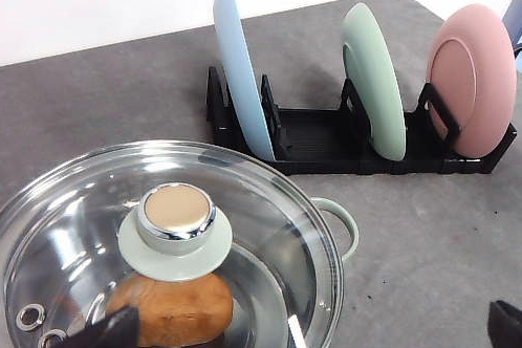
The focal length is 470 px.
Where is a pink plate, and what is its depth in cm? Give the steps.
Location: (473, 77)
Opposite edges: (471, 5), (471, 156)
Size in pixels = 156 - 5 = 151 px
Physical size ~ 19.2 cm
Distance = focal length * physical size / size in pixels = 470 * 19.2 / 151 = 59.8 cm
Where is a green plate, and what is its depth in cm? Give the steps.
Location: (375, 82)
Opposite edges: (349, 9), (395, 160)
Size in pixels = sqrt((395 - 349)**2 + (160 - 9)**2) = 158 px
Physical size ~ 19.7 cm
Distance = focal length * physical size / size in pixels = 470 * 19.7 / 158 = 58.6 cm
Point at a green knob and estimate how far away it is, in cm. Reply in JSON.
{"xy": [175, 225], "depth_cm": 28.7}
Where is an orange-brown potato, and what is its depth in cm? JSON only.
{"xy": [171, 309], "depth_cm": 35.5}
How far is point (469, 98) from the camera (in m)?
0.598
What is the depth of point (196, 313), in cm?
36.0
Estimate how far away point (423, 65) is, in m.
0.886
